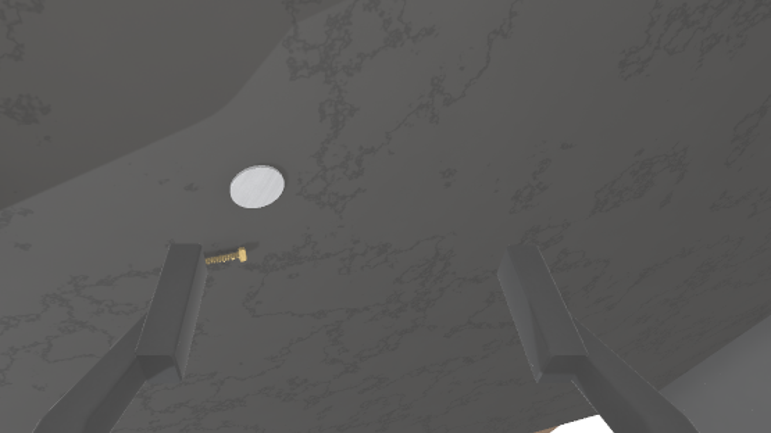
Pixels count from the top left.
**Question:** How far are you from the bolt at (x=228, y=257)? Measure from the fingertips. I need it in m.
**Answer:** 0.133 m

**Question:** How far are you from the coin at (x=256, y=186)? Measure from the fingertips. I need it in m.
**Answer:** 0.104 m

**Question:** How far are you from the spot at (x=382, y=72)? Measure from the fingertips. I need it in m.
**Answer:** 0.102 m

